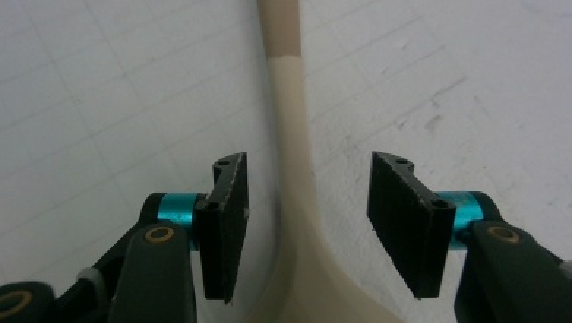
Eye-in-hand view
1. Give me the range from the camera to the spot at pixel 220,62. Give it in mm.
145 mm
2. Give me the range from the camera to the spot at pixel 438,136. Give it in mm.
150 mm
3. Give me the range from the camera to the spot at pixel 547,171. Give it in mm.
154 mm
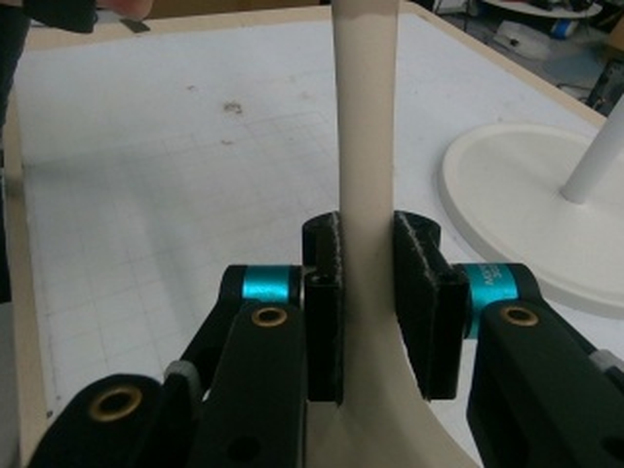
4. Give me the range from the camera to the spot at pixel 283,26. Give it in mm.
534 mm
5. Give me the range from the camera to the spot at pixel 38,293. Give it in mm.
238 mm
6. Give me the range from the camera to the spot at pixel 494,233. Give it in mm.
284 mm
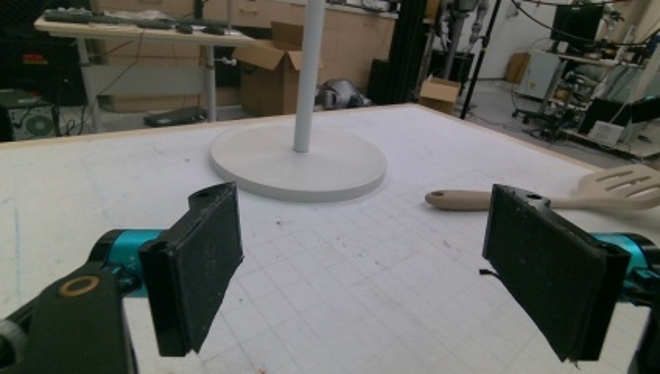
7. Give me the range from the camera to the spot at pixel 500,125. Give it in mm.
3090 mm
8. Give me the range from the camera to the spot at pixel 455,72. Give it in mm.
3521 mm
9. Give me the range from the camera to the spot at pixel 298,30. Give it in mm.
2316 mm
